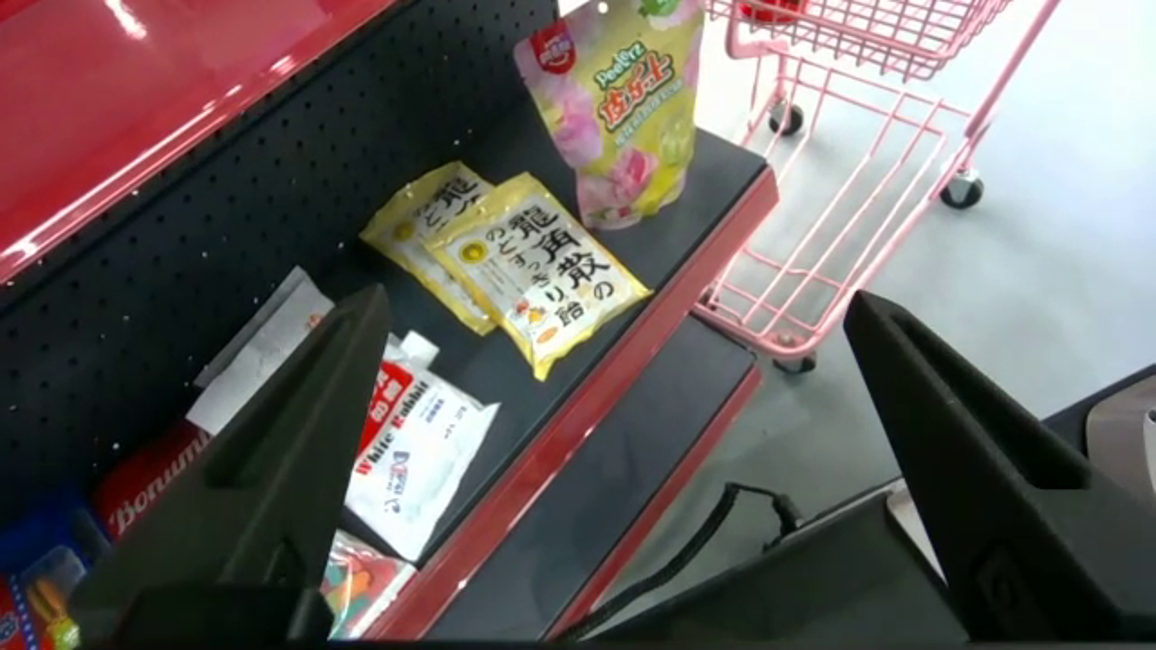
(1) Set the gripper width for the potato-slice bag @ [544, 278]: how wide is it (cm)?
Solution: Approximately 11.9 cm.
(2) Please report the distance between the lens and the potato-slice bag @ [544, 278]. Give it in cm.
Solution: Roughly 53.4 cm.
